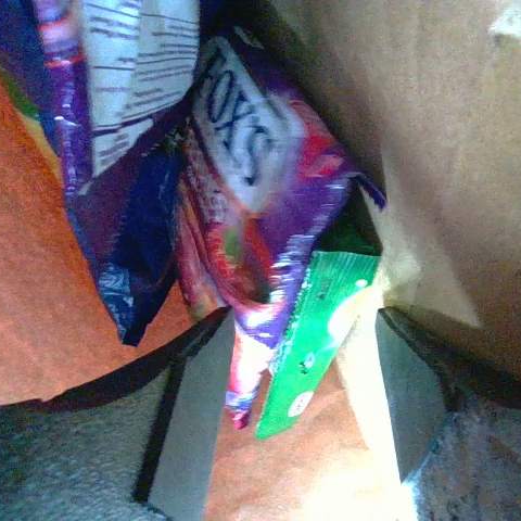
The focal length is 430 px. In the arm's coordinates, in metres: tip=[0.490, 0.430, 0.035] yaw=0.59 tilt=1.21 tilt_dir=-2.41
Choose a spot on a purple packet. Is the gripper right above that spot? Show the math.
Purple packet: at (272, 185)
Going straight down, the gripper lands at: (305, 318)
Offset right in the image ≈ -0.026 m
Offset up in the image ≈ 0.042 m
Image right, in the arm's axes = (cos(yaw), sin(yaw)) = (cos(0.59), sin(0.59)) = (0.831, 0.556)
Image up, in the arm's axes = (-sin(yaw), cos(yaw)) = (-0.556, 0.831)
Move = offset right * image right + offset up * image up = -0.026 * (0.831, 0.556) + 0.042 * (-0.556, 0.831) = (-0.045, 0.020) m
Goal = tip + move = (0.490, 0.430) + (-0.045, 0.020) = (0.445, 0.450) m
Length of the move = sqrt((-0.045)^2 + 0.020^2) = 0.049 m
Lined up (within 0.02 m)? 0.049 >= 0.02, so no
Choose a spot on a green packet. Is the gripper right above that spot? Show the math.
Green packet: at (315, 338)
Going straight down, the gripper lands at: (305, 318)
Offset right in the image ≈ 0.000 m
Offset up in the image ≈ -0.019 m
Image right, in the arm's axes = (cos(yaw), sin(yaw)) = (cos(0.59), sin(0.59)) = (0.831, 0.556)
Image up, in the arm's axes = (-sin(yaw), cos(yaw)) = (-0.556, 0.831)
Move = offset right * image right + offset up * image up = 0.000 * (0.831, 0.556) + (-0.019) * (-0.556, 0.831) = (0.011, -0.016) m
Goal = tip + move = (0.490, 0.430) + (0.011, -0.016) = (0.501, 0.414) m
Length of the move = sqrt(0.011^2 + (-0.016)^2) = 0.019 m
Lined up (within 0.02 m)? 0.019 < 0.02, so yes
